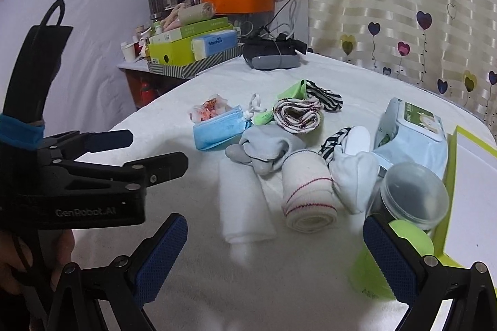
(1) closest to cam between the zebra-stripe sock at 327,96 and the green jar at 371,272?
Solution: The green jar
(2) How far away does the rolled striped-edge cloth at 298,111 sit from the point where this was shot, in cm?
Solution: 22.9 cm
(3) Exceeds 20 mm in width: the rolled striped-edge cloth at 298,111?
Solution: Yes
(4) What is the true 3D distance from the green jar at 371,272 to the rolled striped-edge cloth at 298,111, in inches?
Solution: 6.8 in
